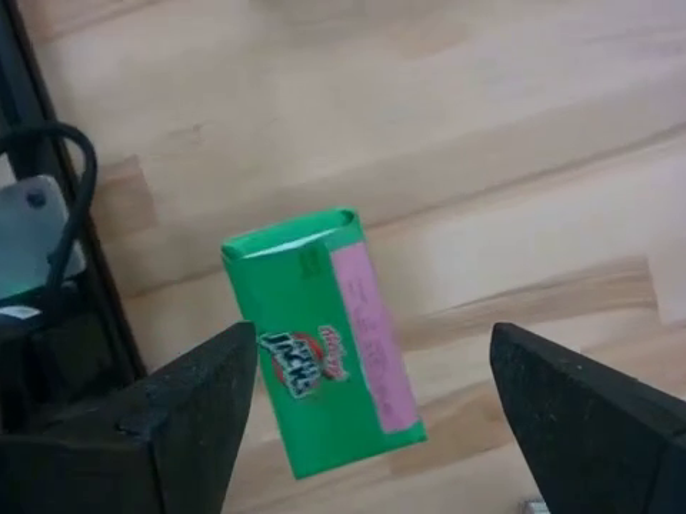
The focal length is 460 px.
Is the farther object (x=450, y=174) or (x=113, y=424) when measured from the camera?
(x=450, y=174)

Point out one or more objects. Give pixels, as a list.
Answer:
- green box [322, 340]

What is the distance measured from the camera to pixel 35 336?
0.596 ft

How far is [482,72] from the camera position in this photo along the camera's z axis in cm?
24.2

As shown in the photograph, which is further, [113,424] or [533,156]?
[533,156]

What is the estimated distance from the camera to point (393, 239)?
0.248m

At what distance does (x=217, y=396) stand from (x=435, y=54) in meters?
0.217

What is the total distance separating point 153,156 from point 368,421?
0.179 meters

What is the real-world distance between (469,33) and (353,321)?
182mm

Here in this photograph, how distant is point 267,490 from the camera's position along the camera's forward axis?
0.259 m

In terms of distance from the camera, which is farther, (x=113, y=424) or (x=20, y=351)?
(x=20, y=351)

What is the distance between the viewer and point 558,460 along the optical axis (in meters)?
0.081

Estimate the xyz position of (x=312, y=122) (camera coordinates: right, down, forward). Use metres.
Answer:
(-0.016, -0.070, 0.240)

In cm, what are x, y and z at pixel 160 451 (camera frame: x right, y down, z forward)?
(-2.4, 2.6, 6.0)

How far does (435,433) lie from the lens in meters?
0.261

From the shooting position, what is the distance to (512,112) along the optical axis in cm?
24.5

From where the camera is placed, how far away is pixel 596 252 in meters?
0.254

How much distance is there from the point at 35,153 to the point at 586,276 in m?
0.290
